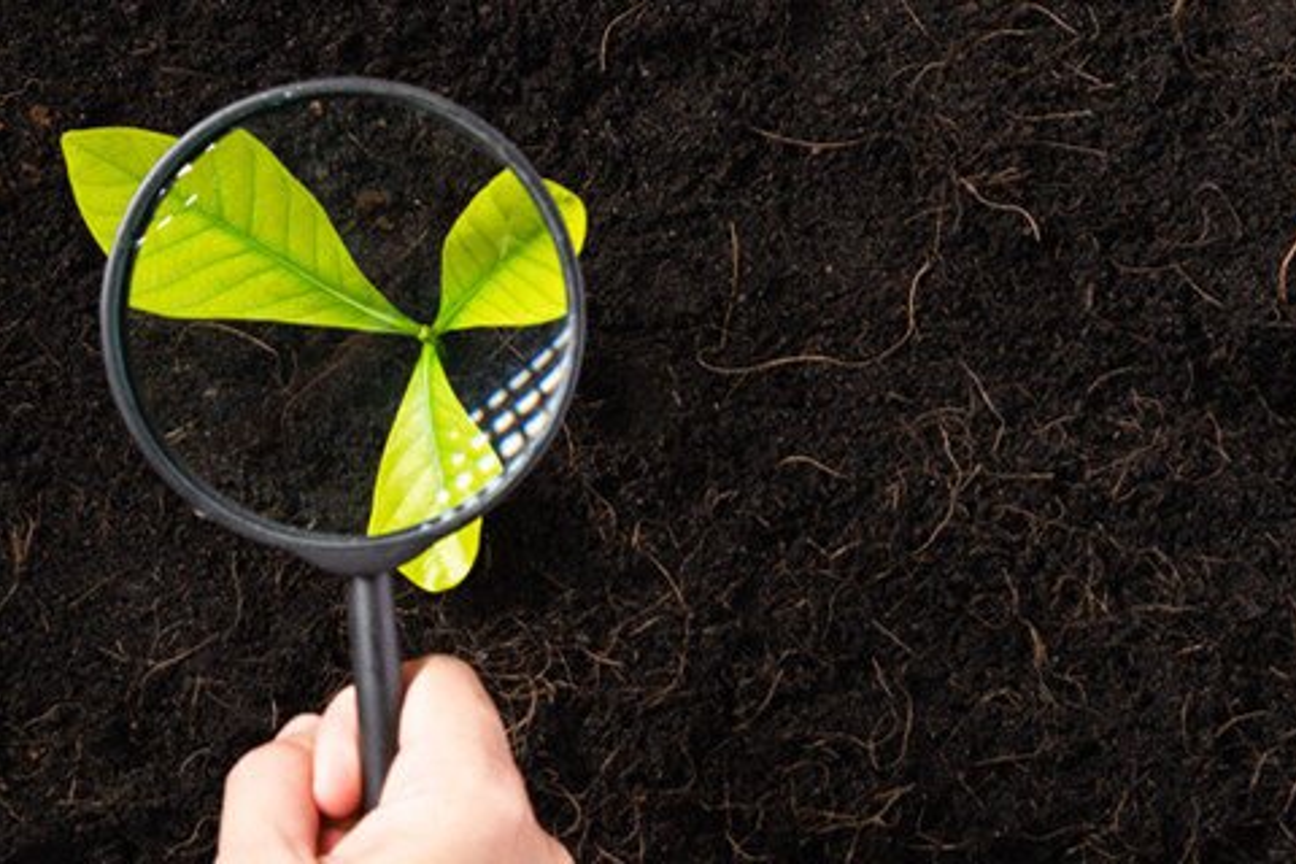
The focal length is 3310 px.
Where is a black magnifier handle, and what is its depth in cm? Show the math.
Position in the image: (373, 679)
Edge pixels: (373, 573), (376, 805)
Size in the image = √((376 - 373)² + (805 - 573)²) = 232 px
Real size ≈ 3.9 cm
Distance = focal length · real size / size in the image = 3310 · 3.9 / 232 = 55.6 cm
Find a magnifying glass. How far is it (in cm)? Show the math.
Position in the image: (349, 338)
Edge pixels: (322, 79), (376, 797)
Size in the image = √((376 - 322)² + (797 - 79)²) = 720 px
Real size ≈ 12.7 cm
Distance = focal length · real size / size in the image = 3310 · 12.7 / 720 = 58.4 cm
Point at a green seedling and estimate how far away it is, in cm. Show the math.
Position in the image: (322, 284)
Edge pixels: (68, 133), (495, 457)
Size in the image = √((495 - 68)² + (457 - 133)²) = 536 px
Real size ≈ 9.5 cm
Distance = focal length · real size / size in the image = 3310 · 9.5 / 536 = 58.7 cm
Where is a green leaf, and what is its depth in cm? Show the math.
Position in the image: (225, 236)
Edge pixels: (63, 155), (422, 333)
Size in the image = √((422 - 63)² + (333 - 155)²) = 401 px
Real size ≈ 7.2 cm
Distance = focal length · real size / size in the image = 3310 · 7.2 / 401 = 59.4 cm
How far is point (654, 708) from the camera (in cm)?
69.6
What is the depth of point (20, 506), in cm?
69.3
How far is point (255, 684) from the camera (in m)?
0.692
